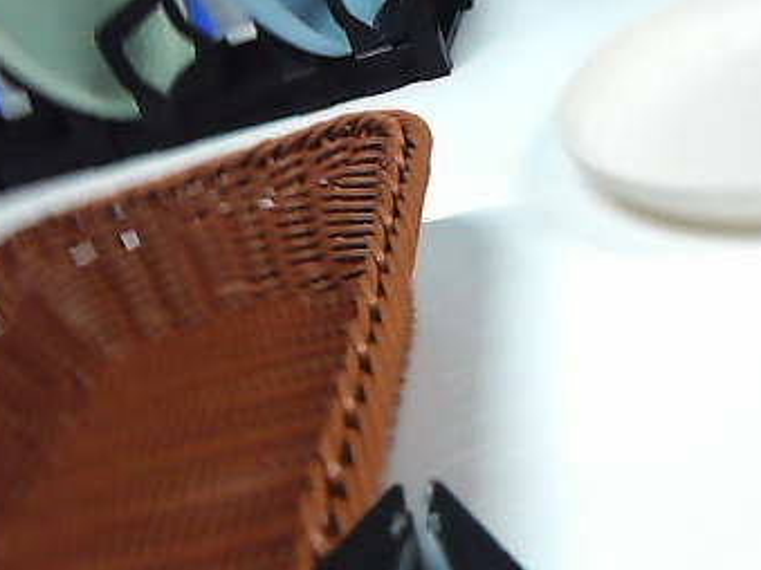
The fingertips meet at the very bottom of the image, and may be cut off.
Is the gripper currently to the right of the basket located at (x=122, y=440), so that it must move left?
Yes.

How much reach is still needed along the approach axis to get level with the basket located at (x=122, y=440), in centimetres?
22.0 centimetres forward.

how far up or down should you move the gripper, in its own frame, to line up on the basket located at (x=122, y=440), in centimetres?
10.2 centimetres down.

